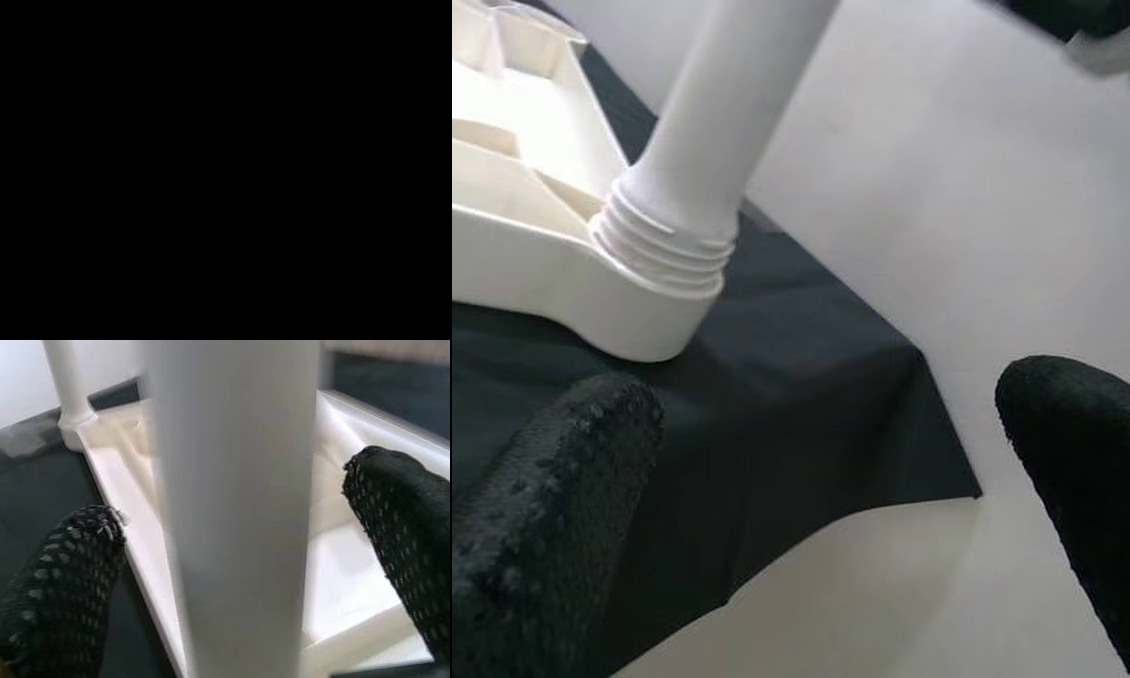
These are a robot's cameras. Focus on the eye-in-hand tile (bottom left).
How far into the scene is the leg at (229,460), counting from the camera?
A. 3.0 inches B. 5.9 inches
A
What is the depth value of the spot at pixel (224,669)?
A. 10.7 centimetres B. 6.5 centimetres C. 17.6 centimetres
A
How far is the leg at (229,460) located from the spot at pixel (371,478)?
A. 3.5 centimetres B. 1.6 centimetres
A
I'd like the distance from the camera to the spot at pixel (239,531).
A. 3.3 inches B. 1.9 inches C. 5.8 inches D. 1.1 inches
A
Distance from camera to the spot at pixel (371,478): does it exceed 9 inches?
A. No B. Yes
A
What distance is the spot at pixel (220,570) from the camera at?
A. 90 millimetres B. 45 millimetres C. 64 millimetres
A
